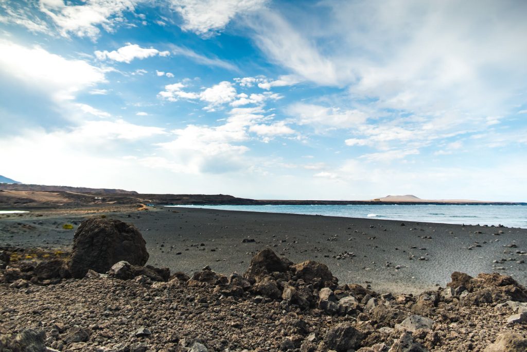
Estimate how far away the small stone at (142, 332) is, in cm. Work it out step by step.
Opposite edges: (134, 333), (151, 332)
True size ≈ 25.6 cm
Size in the image = √((151 − 134)² + (333 − 332)²) = 17 px
Focal length ≈ 310 px
Depth = focal length × true size / size in the image = 310 × 25.6 / 17 = 466.8 cm
